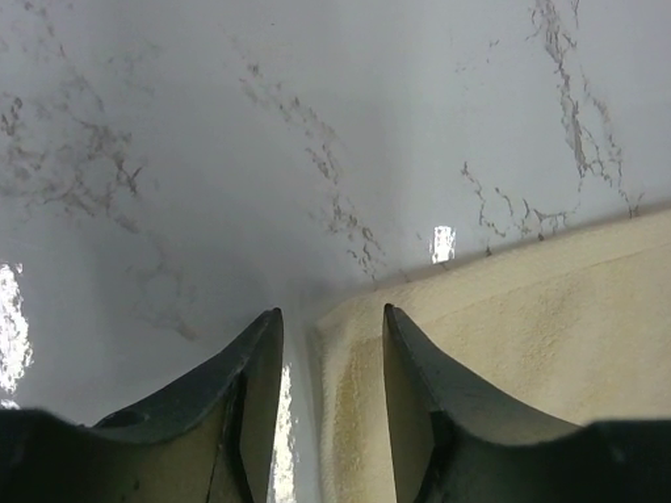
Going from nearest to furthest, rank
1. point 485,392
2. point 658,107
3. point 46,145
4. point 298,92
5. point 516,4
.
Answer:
point 485,392 < point 46,145 < point 298,92 < point 516,4 < point 658,107

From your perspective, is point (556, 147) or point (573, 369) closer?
point (556, 147)

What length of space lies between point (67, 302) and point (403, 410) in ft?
0.291

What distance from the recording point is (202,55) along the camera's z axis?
13.3 centimetres

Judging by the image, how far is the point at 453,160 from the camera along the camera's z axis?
169mm

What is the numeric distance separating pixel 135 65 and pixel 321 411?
0.114 metres

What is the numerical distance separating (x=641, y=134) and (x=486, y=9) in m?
0.088

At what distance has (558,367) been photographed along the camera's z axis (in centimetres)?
20.7

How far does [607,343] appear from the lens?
21.7 cm

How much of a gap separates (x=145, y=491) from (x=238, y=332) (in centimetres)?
10.0

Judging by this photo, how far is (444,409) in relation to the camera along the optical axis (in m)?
0.078

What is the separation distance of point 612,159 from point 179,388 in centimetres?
18.4

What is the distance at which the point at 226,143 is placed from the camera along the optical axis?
13.9 cm

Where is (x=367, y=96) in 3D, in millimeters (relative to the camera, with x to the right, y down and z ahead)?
(9, -46, 153)

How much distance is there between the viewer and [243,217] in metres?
0.144

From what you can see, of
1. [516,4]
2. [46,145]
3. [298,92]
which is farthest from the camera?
[516,4]

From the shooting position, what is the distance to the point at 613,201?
0.669 feet

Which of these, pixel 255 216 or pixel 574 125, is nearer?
pixel 255 216

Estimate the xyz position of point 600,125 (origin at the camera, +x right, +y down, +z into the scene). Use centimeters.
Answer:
(10.0, -4.8, 19.3)

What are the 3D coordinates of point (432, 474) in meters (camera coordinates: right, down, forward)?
(0.013, 0.029, 0.068)

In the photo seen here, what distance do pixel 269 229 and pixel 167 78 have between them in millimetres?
48

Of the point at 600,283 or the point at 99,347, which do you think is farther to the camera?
the point at 600,283

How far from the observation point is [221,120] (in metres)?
0.137
